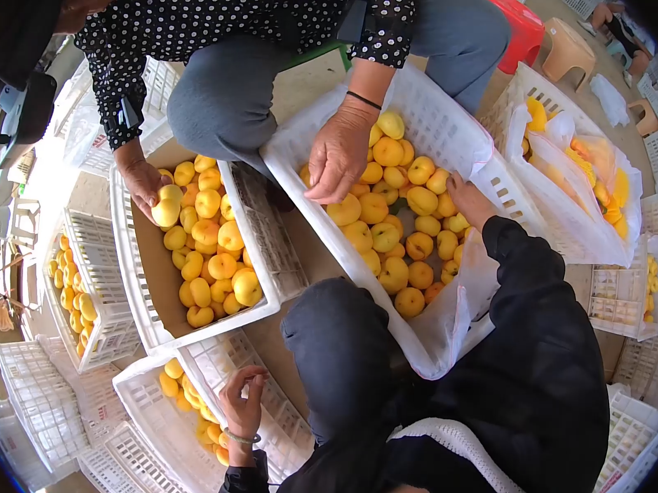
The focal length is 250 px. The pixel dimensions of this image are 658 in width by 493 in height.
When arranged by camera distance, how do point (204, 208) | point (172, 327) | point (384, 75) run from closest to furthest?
point (384, 75), point (172, 327), point (204, 208)

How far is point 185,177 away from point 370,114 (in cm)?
55.5

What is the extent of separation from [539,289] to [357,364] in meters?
0.25

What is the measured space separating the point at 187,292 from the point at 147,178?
32.0 cm

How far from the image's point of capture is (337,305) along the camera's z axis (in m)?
0.28

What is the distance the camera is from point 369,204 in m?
0.59

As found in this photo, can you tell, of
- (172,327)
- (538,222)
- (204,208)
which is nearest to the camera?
(538,222)

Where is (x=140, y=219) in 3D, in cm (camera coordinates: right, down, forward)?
(-49.3, -7.6, 52.6)

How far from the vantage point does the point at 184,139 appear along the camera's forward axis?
0.25 m

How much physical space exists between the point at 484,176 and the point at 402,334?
0.34 meters

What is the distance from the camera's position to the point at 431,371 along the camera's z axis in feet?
1.13

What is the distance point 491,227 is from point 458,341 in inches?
8.18

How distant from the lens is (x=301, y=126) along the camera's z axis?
0.43 metres

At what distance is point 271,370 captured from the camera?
70.2 cm

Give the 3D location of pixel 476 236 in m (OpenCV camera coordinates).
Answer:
(0.319, -0.024, 0.483)

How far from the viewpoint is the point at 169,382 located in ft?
1.72

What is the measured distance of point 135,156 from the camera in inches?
14.03

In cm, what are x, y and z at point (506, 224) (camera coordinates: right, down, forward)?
(29.6, -3.9, 34.6)

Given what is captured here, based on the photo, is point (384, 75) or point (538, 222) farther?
point (538, 222)

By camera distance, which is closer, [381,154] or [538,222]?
[538,222]

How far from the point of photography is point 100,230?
26.11 inches

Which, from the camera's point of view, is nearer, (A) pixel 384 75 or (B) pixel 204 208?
(A) pixel 384 75

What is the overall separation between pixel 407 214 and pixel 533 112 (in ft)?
1.52
